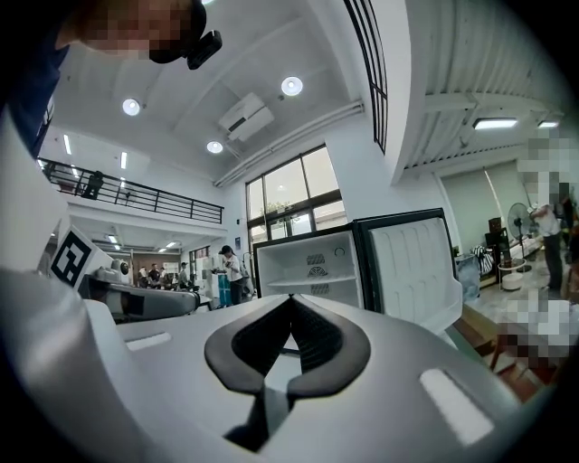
Give the depth of point 231,211 relative to the camera. Give it in metres. Leave out the unit. 5.07
What is the direct line distance between the fridge located at 311,267 and point 231,211 in metres? Leave out the unit. 5.13
Please give distance of point 315,203 from point 381,206. Give it in metres. Leave out the unit. 1.73
Estimate depth: point 315,203. Give it in metres. Leave out the unit. 3.79
What's the camera depth reading for point 310,191 in metres? Leave out the unit. 3.92
